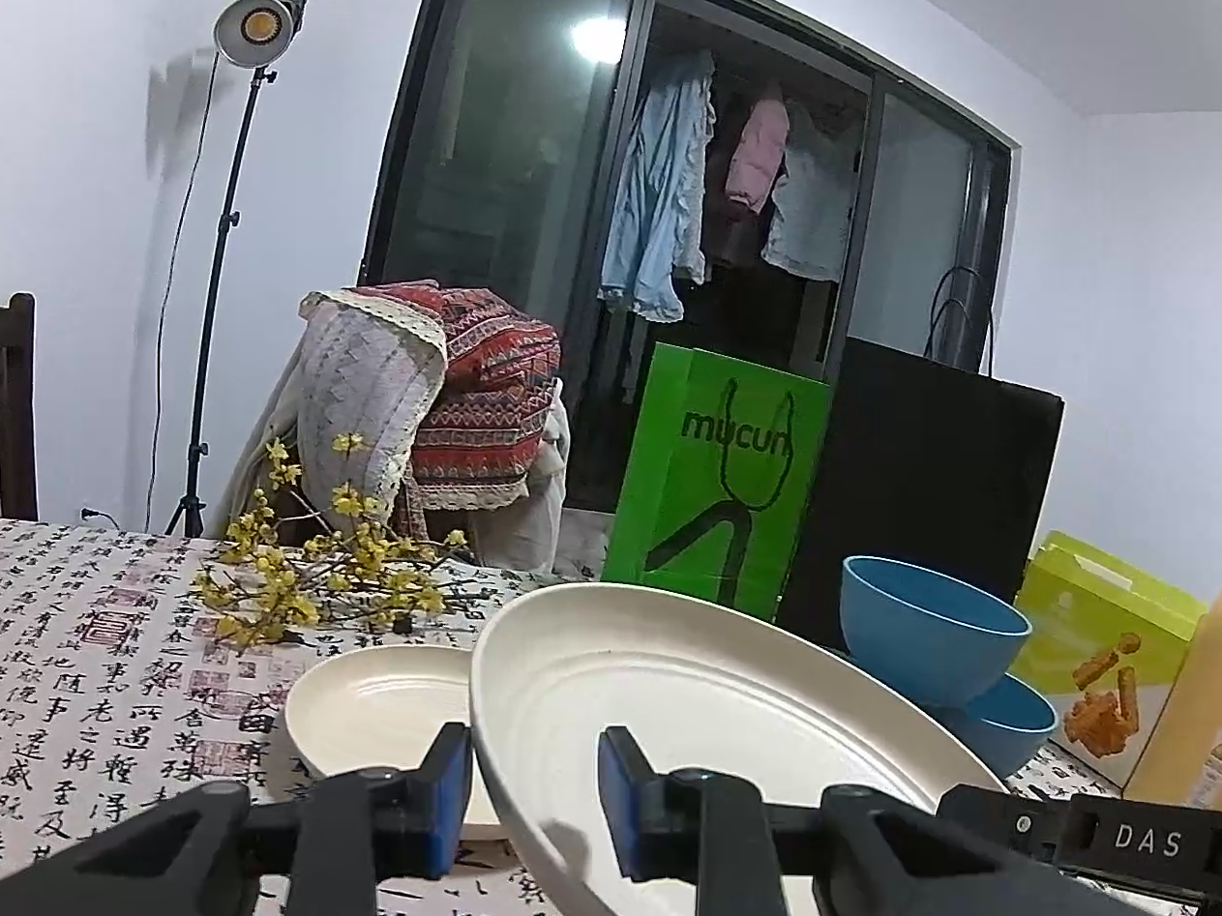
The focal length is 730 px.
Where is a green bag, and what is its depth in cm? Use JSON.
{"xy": [726, 445], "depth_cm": 68.6}
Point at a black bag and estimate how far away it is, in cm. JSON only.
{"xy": [935, 458], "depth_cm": 67.2}
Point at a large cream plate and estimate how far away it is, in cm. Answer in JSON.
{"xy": [709, 686], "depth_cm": 24.0}
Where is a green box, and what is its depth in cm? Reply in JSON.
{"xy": [1102, 615], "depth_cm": 55.7}
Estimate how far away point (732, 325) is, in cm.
311.9
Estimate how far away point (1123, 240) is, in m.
2.119
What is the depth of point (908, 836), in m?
0.084
